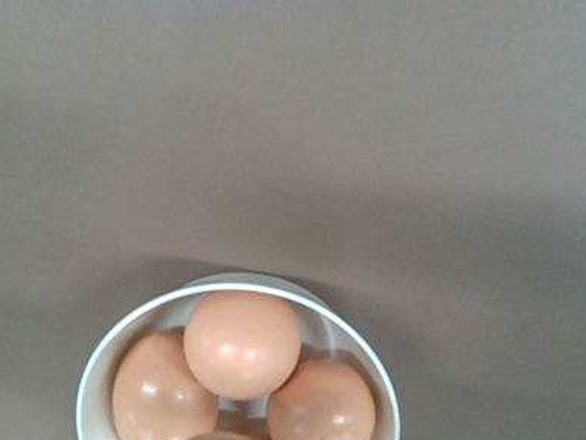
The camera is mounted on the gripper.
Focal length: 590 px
Question: What is the direct line distance between the point at (99, 353) and the point at (247, 34)? Measure in inches. Return JSON.
Answer: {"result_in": 5.0}

Question: How far off is the point at (372, 291) from the point at (89, 285)? Measure in inches. Return JSON.
Answer: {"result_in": 4.6}

Question: If I'm looking through this camera, how far away is the point at (64, 248)? Measure in inches. Return JSON.
Answer: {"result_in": 9.3}

Question: How far is the point at (99, 353) from me, looking through this camera? Measure in inches. Return JSON.
Answer: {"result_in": 7.9}

Question: Find the distance between the point at (64, 248) and the point at (490, 154). Measure in inches. Return JSON.
Answer: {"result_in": 6.8}

